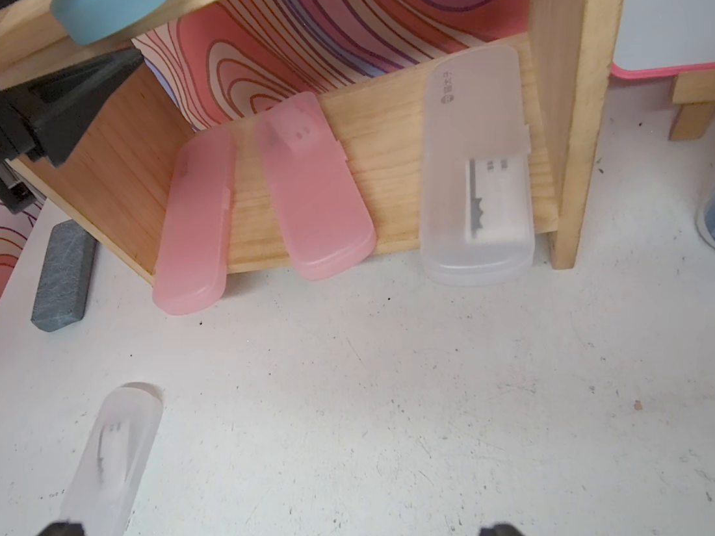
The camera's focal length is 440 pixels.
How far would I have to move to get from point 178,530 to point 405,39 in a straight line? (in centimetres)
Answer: 57.4 centimeters
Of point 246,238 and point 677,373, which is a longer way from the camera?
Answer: point 246,238
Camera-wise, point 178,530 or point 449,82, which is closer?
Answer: point 178,530
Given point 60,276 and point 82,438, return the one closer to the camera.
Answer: point 82,438
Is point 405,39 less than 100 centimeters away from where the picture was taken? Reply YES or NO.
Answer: YES
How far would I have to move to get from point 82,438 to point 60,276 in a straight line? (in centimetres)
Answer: 22.5 centimeters
